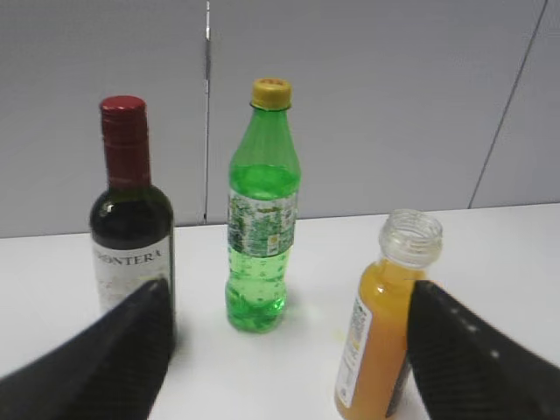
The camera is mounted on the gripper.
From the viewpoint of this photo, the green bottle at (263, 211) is 36.0 cm away.
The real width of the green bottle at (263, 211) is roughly 5.9 cm.
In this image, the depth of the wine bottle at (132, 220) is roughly 32.4 cm.
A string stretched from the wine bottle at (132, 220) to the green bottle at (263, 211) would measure 10.4 cm.
